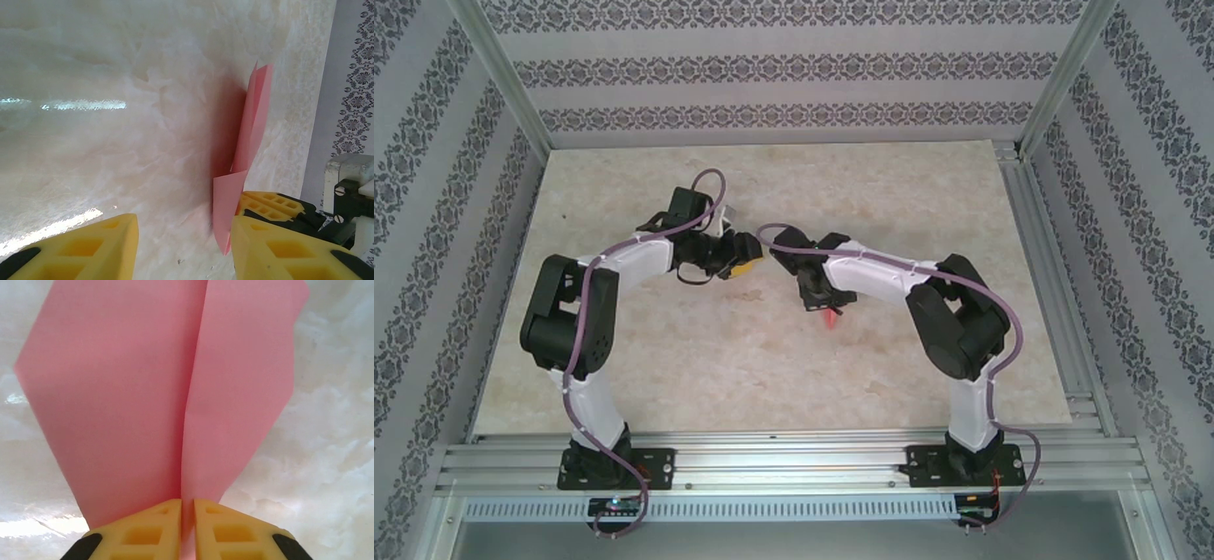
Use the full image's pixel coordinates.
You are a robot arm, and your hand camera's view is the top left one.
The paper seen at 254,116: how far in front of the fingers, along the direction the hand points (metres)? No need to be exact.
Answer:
0.13 metres ahead.
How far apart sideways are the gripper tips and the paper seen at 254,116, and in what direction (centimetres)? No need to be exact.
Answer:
Something like 6 centimetres to the right.
